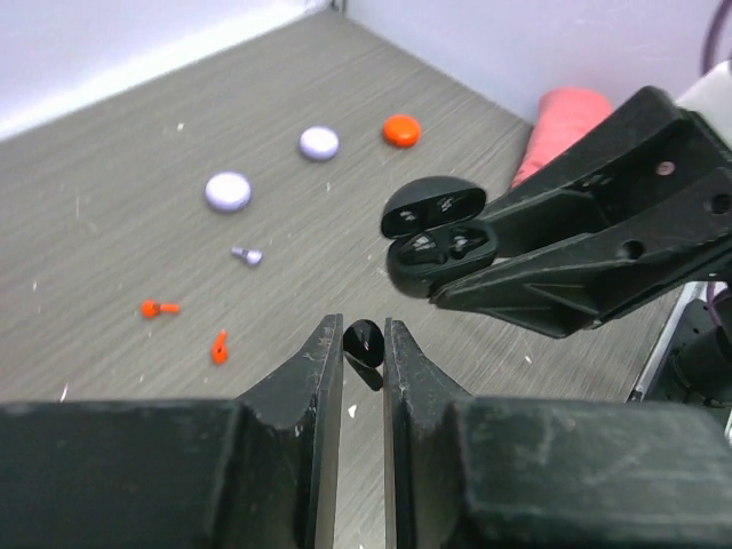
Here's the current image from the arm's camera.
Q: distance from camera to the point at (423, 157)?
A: 23.5 inches
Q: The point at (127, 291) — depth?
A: 16.9 inches
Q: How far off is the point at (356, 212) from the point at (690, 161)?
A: 14.7 inches
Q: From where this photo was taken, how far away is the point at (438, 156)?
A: 23.7 inches
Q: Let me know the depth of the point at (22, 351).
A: 15.1 inches
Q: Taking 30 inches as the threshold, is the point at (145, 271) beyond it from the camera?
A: no
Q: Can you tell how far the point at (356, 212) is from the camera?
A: 20.7 inches
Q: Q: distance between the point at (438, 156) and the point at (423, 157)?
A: 0.9 inches
